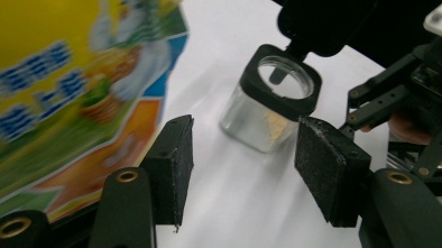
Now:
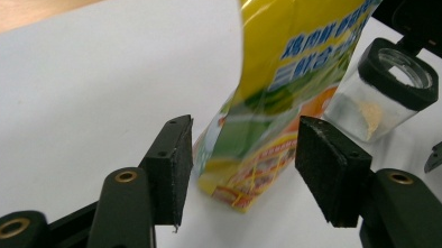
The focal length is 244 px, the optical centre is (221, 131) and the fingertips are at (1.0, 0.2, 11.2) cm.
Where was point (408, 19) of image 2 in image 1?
[292, 24]
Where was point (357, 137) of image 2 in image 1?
[256, 147]
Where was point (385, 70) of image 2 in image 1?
[262, 83]
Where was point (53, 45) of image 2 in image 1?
out of view
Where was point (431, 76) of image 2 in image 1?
[313, 83]
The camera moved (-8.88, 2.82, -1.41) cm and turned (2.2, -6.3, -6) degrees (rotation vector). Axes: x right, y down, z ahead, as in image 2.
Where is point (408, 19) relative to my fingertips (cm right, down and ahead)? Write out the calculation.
Same point in image 1: (292, 24)
Lens distortion: small
With the camera's turn undone = (292, 24) rotated by (-2.2, 6.3, 6) degrees = (332, 40)
Disparity in x = 332 − 408 = -76 px
Pixels from centre = 332 − 221 = 111 px
Depth = (focal length × move right − pixels from centre × move ahead) ÷ disparity = (244 × (-8.88) − 111 × (-1.41)) ÷ (-76) = (-2166.72 − (-156.51)) ÷ (-76) = -2010.21 ÷ (-76) = 26.5 cm
Right of the camera ≈ 20.6 cm
Down from the camera ≈ -12.2 cm
Offset = (right, down, depth) − fingertips = (20.6, -12.2, 26.5) − (1.0, 0.2, 11.2) = (19.6, -12.4, 15.3) cm
Between the fingers? no
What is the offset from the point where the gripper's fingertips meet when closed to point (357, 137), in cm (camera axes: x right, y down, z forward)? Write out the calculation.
Same point in image 1: (256, 147)
Lens distortion: small
With the camera's turn undone = (256, 147) rotated by (-2.2, 6.3, 6) degrees = (282, 162)
Disparity in x = 282 − 357 = -75 px
Pixels from centre = 282 − 221 = 61 px
Depth = (focal length × move right − pixels from centre × move ahead) ÷ disparity = (244 × (-8.88) − 61 × (-1.41)) ÷ (-75) = (-2166.72 − (-86.01)) ÷ (-75) = -2080.71 ÷ (-75) = 27.7 cm
Right of the camera ≈ 15.6 cm
Down from the camera ≈ 0.7 cm
Offset = (right, down, depth) − fingertips = (15.6, 0.7, 27.7) − (1.0, 0.2, 11.2) = (14.6, 0.5, 16.5) cm
Between the fingers? no
